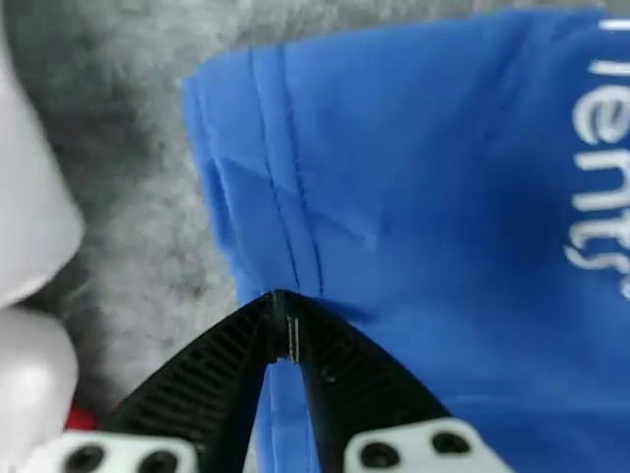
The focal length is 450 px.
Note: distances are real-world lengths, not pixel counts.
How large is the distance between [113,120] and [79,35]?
2.1cm

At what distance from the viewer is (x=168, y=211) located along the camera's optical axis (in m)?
0.13

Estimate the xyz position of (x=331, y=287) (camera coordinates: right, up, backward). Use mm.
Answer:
(8, -16, -130)

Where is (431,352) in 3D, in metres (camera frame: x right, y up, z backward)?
(0.039, -0.037, -0.137)

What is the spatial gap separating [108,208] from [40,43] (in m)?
0.04

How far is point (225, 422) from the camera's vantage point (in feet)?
0.28

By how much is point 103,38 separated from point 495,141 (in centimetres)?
10.0

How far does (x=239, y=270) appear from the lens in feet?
0.42

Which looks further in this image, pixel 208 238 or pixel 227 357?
pixel 208 238

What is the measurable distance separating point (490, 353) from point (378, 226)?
0.05 metres

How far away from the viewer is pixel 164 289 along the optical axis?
133 mm

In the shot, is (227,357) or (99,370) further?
(99,370)

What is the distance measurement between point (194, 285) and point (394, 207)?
63 millimetres

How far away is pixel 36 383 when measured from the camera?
11.8 centimetres

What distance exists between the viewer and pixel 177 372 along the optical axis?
0.312 feet

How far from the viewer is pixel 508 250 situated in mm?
124

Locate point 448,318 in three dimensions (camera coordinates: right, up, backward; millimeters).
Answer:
(43, -26, -133)

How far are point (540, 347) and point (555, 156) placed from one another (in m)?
0.06

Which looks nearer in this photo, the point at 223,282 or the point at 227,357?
the point at 227,357

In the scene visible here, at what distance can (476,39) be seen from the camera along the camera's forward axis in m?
0.10

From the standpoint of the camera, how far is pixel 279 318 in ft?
0.39
